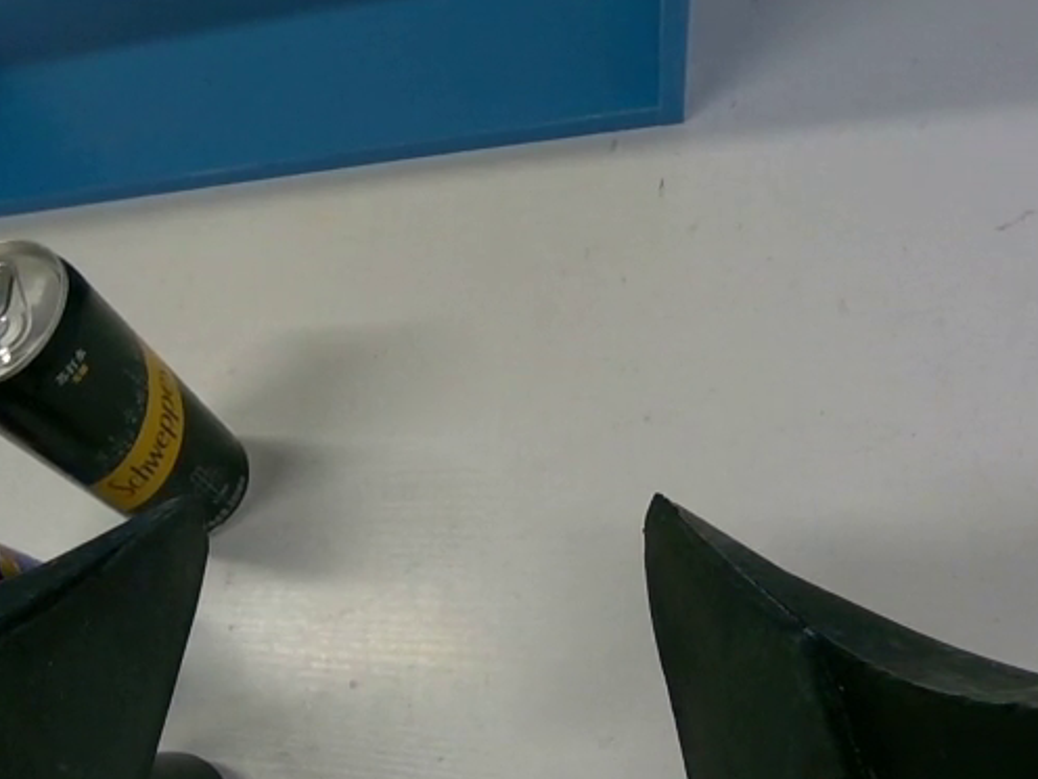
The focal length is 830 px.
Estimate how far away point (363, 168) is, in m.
0.436
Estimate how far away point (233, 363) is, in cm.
40.2
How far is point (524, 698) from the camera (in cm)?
30.8
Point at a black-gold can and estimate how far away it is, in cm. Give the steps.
Pixel: (80, 415)
Opposite edges: (38, 460), (130, 328)
Size in pixels = sqrt((130 - 38)^2 + (460 - 328)^2) = 161 px
Actual size ≈ 5.4 cm
Distance from the camera = focal length * actual size / size in pixels = 830 * 5.4 / 161 = 27.8 cm
